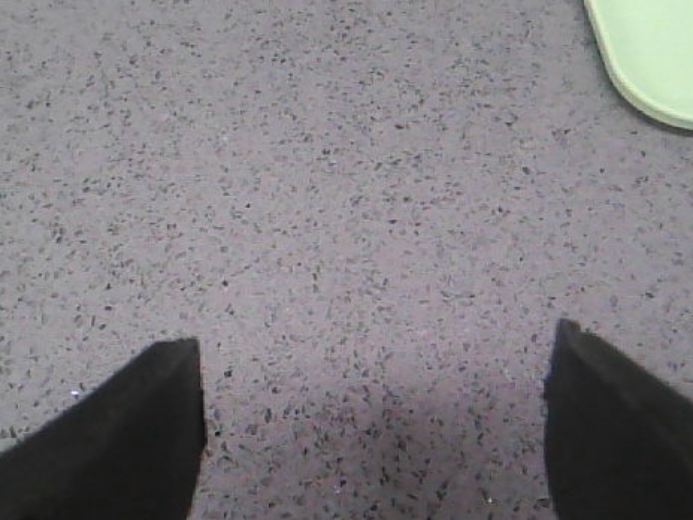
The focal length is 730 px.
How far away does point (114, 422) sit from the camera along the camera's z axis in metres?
0.087

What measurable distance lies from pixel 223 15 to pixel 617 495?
0.916 ft

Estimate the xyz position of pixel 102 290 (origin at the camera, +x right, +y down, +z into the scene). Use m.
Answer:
(-0.086, 0.011, 0.265)

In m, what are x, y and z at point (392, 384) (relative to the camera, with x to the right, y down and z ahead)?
(0.015, 0.041, 0.247)

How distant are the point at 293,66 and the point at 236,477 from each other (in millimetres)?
165

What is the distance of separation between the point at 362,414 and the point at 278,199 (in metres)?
0.087

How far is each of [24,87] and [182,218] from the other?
0.095m

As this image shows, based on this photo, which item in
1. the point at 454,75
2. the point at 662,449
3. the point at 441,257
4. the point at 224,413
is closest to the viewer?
the point at 662,449

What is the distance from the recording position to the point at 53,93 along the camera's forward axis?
11.93 inches

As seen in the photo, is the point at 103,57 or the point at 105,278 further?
the point at 103,57

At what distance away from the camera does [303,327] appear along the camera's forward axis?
0.840 feet

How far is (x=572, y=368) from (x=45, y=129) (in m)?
0.253

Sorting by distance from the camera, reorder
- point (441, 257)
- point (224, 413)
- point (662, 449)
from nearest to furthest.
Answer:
point (662, 449) → point (224, 413) → point (441, 257)

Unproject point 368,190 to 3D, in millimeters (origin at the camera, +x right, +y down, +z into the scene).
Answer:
(8, -27, 278)

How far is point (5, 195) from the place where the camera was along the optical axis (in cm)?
28.3

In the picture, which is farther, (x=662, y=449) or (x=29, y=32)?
(x=29, y=32)

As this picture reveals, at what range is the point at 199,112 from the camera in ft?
0.973

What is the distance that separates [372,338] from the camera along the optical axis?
25.4cm

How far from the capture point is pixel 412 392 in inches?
9.66

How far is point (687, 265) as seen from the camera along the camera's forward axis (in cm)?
26.2

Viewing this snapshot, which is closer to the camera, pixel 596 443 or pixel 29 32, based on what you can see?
pixel 596 443

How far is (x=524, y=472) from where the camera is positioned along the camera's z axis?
0.233 m
